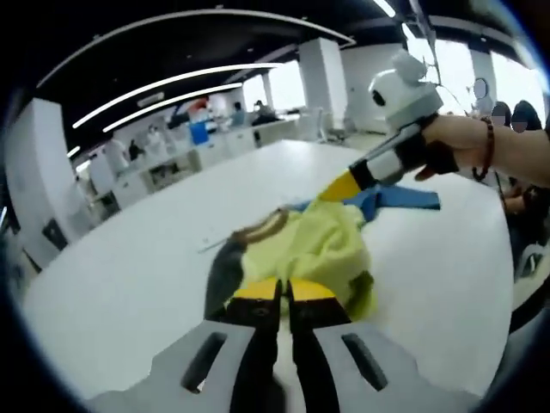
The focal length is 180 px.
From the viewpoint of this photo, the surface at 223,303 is 0.23 m away.
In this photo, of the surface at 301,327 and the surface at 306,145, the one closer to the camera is the surface at 301,327.
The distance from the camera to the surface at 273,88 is 5.04 m.
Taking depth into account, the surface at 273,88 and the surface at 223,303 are 6.14 m apart.
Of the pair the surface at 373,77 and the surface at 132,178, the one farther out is the surface at 373,77.
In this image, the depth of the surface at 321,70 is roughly 3.37 m.
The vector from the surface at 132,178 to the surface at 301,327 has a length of 2.24 m.
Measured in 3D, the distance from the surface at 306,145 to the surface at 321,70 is 3.75 m.
